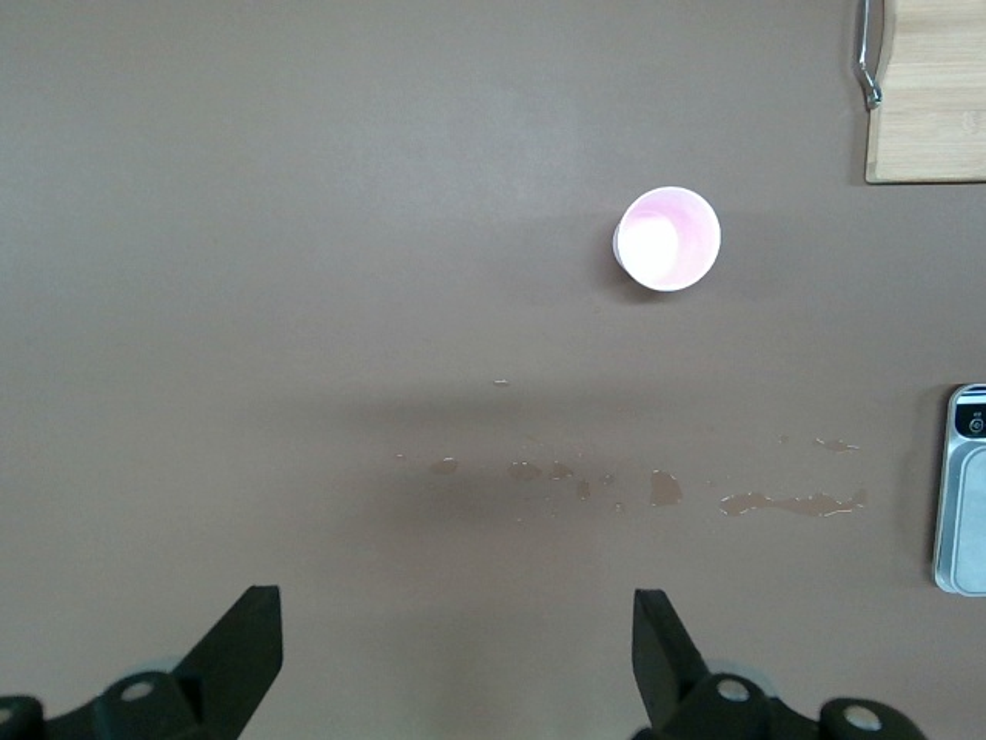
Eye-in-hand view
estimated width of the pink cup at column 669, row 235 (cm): 8.4
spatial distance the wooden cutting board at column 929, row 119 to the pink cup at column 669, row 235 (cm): 23.6
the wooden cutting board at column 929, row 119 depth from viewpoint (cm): 49.5
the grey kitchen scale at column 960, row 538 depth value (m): 0.541
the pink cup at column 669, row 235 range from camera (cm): 50.8
